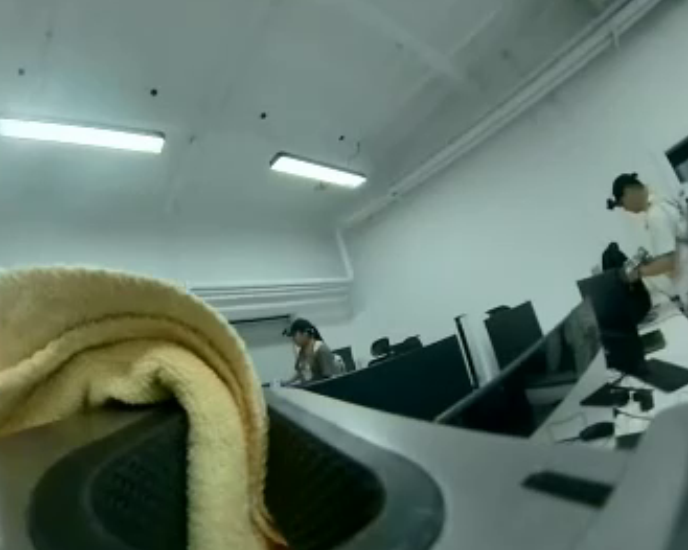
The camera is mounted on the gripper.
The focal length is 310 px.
The camera sees the spot at pixel [134, 132] at a depth of 5 feet.
From the spot at pixel [369, 153] to the spot at pixel [245, 285] it is 8 feet.
Compared with the spot at pixel [126, 93], the spot at pixel [369, 153] is farther from the lens by 7 feet.
distance from the spot at pixel [126, 93] to the spot at pixel [134, 132] is roughly 2 feet
